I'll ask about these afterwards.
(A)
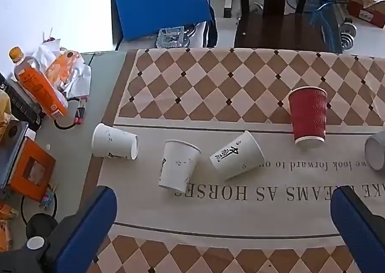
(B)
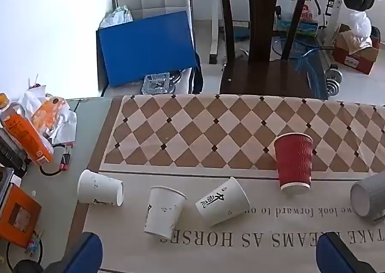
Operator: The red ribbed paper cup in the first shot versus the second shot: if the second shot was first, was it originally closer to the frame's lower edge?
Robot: Yes
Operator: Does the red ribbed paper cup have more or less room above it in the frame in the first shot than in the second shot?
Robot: Less
